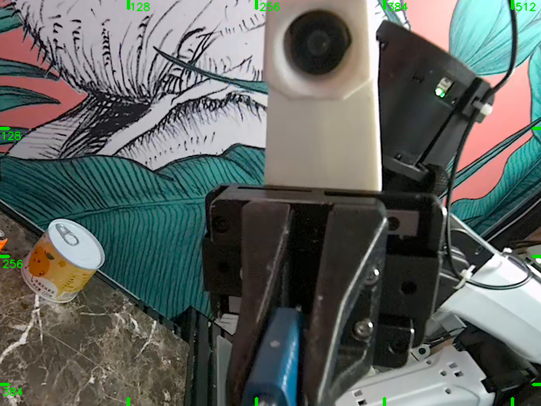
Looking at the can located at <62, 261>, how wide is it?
72 millimetres
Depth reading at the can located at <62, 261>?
476 millimetres
